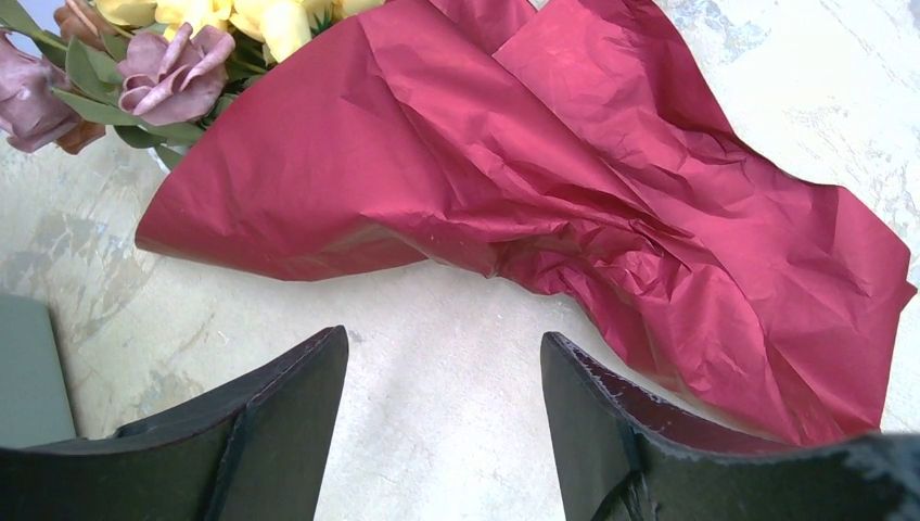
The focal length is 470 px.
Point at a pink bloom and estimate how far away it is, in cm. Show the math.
Position in the image: (174, 71)
Edge pixels: (176, 34), (178, 122)
Apparent span = √((178 - 176)² + (122 - 34)²) = 88 px
Physical span ≈ 3.7 cm
Distance = focal length × physical span / apparent span = 470 × 3.7 / 88 = 19.8 cm
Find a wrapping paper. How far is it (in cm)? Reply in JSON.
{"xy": [496, 138], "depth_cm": 21.1}
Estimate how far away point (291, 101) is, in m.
0.206
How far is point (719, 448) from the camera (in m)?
0.061
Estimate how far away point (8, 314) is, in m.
0.295
